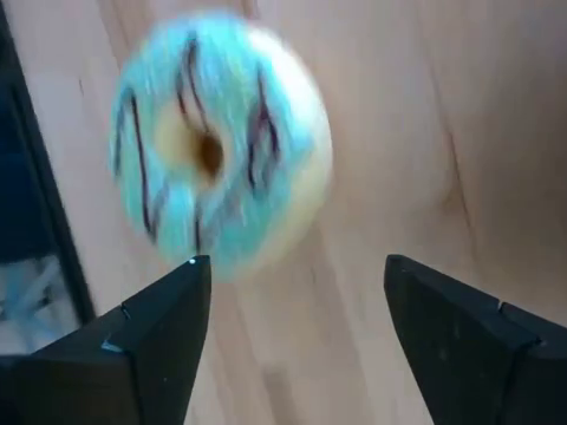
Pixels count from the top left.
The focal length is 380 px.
Query: quick q: the spot at (432, 313) under 0.06 m from the cam? Reply YES or NO.
Result: NO
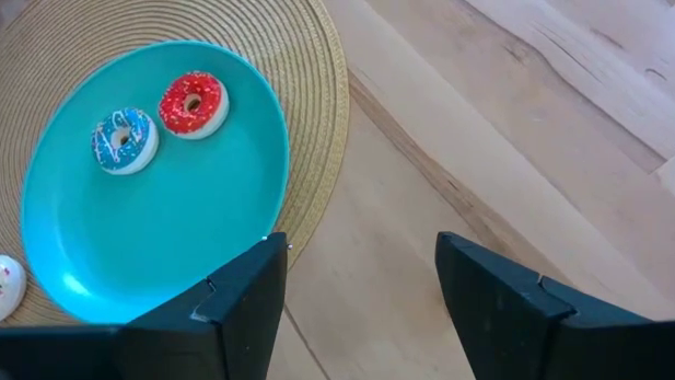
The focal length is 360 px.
Query: quick q: the spot at (348, 175) under 0.1 m from the cam? Reply YES or NO.
Result: NO
